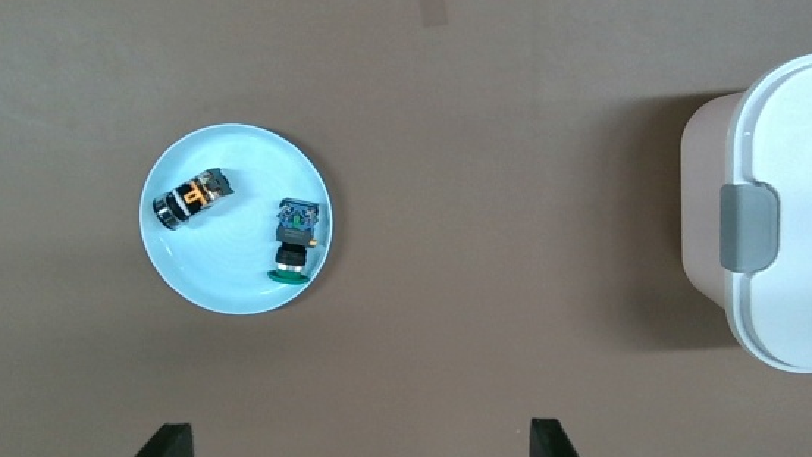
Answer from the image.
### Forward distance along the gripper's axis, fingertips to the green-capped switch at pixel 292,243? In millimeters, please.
370 mm

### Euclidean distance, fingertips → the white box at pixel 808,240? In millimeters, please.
394 mm

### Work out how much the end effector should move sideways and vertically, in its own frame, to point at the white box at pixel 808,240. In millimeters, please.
305 mm to the right; 23 mm up

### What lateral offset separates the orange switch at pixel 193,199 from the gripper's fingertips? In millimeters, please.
181 mm to the left

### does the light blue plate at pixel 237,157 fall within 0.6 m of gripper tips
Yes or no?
yes

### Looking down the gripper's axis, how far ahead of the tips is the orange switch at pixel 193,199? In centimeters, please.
36.3 cm

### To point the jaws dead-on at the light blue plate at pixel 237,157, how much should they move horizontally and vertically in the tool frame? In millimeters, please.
149 mm to the left; 85 mm up

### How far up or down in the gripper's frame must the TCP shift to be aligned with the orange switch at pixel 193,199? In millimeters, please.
47 mm up

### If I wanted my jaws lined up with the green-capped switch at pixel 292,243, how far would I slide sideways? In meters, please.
0.091 m to the left

